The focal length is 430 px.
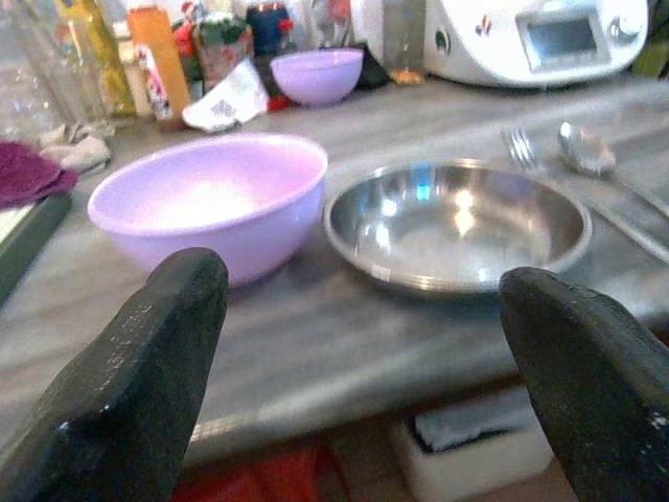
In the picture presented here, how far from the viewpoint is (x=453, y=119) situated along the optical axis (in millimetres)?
526

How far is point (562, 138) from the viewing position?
384 millimetres

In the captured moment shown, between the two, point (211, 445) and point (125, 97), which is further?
point (125, 97)

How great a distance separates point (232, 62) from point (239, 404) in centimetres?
56.0

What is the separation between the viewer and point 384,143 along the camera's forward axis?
1.553ft

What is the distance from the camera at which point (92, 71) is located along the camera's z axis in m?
0.62

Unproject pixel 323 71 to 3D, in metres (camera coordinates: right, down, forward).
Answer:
(-0.021, -0.247, 0.589)

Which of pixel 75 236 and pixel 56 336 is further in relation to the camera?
pixel 75 236

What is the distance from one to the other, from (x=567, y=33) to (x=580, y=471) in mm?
670

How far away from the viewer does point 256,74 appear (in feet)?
2.13

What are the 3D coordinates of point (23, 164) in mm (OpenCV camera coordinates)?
(-293, -78, 391)

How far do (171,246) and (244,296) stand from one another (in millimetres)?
62

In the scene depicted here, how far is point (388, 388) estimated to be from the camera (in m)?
0.20

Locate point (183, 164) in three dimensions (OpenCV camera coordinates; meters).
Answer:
(-0.115, -0.063, 0.314)

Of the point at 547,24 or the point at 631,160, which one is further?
the point at 547,24

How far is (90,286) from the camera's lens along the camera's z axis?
0.29 meters

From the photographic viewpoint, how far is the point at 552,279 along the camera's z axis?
0.09 m

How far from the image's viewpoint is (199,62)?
2.013 feet

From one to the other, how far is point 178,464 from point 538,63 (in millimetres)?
648

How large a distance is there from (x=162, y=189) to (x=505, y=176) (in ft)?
0.80

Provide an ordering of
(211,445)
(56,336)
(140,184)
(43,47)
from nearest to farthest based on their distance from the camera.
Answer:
(211,445) → (56,336) → (140,184) → (43,47)

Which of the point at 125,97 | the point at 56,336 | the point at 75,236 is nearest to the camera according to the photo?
the point at 56,336

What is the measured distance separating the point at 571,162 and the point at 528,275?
0.33 m
